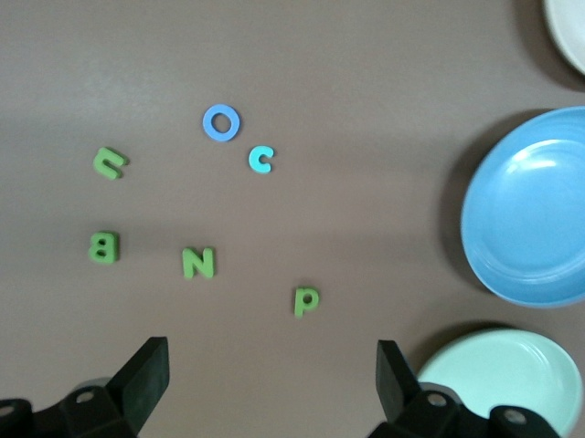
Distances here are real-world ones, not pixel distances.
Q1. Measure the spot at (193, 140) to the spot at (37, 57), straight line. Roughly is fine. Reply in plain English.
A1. Best guess: 0.15 meters.

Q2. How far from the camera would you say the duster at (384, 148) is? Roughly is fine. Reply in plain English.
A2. I can't answer that: there isn't a duster in the photo.

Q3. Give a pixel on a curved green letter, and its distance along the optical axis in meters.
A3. (111, 163), 0.33 meters

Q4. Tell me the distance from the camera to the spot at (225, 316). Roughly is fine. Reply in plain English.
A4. 0.38 meters or so.

